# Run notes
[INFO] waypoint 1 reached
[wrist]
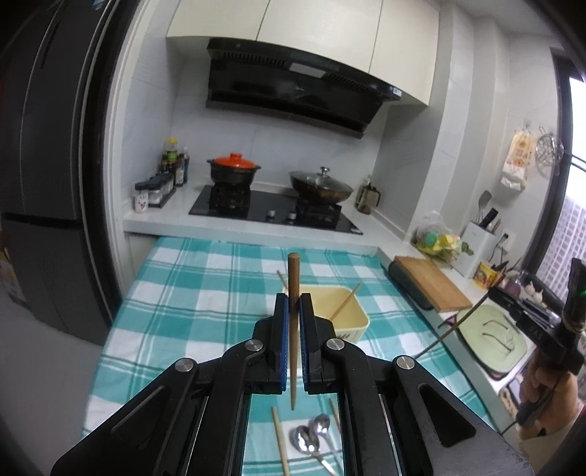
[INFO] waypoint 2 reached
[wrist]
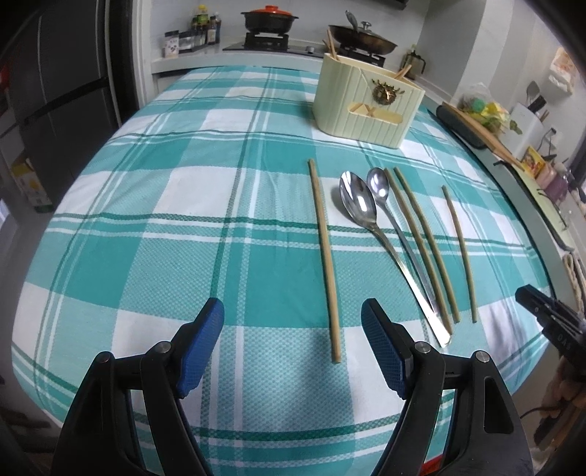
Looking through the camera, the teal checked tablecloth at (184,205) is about 206 millimeters away.
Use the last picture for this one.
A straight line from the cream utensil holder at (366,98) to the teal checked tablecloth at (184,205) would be 293 millimeters long.
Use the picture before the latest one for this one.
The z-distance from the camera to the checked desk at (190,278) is 581 millimeters.
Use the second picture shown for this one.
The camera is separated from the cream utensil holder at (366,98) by 276 millimeters.
